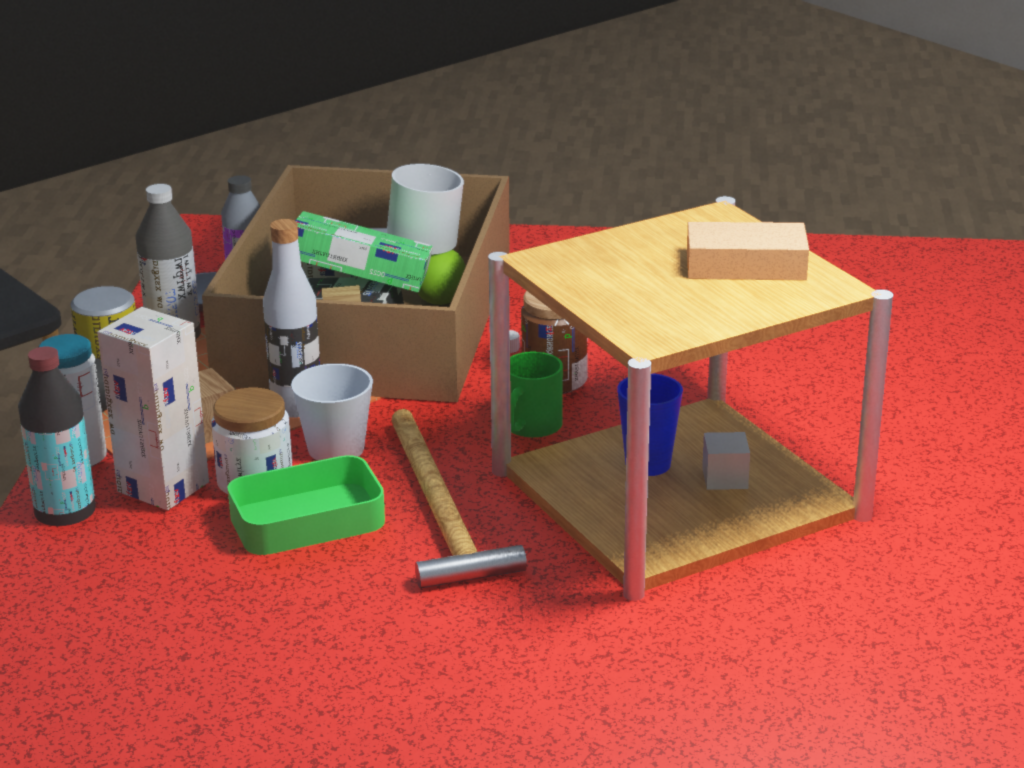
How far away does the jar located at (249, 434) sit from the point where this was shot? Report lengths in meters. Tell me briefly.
2.07 m or so.
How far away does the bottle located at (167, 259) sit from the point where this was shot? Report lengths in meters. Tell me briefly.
2.37 m or so.
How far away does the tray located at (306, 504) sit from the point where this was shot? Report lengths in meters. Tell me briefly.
2.10 m or so.
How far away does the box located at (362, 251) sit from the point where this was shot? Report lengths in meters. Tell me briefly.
2.36 m or so.
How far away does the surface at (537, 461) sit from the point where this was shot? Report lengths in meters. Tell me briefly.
2.15 m or so.
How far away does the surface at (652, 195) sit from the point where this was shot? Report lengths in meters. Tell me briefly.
4.91 m or so.
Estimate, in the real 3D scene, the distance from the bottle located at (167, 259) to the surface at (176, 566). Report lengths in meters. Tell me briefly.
Straight line: 0.50 m.
